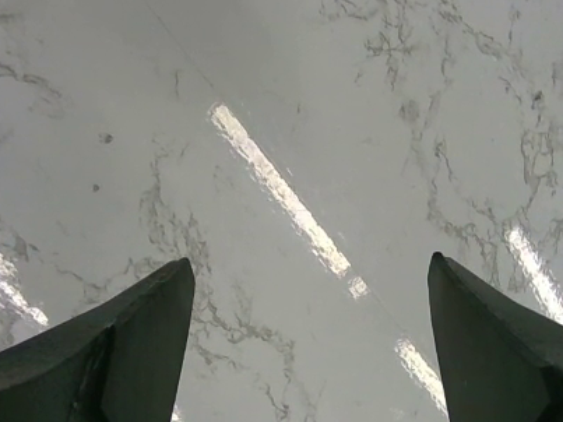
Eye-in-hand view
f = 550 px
How far is the spot at pixel <194, 228> from where the picture was taken, in millimetres? 271 millimeters
Quick one: depth of the spot at pixel <478, 126>, in millimetres? 323 millimeters
I'd like the distance from the camera to the spot at pixel <91, 239>. Answer in millimetres. 254 millimeters
Assess if the spot at pixel <451, 34> is at a larger distance from the camera than the spot at pixel <481, 387>. Reply YES or NO. YES
what is distance between the spot at pixel <260, 56> and the spot at pixel <478, 126>
Answer in millimetres. 142 millimeters
How far does the camera sit from the spot at pixel <277, 242>, in millimetres? 288 millimeters
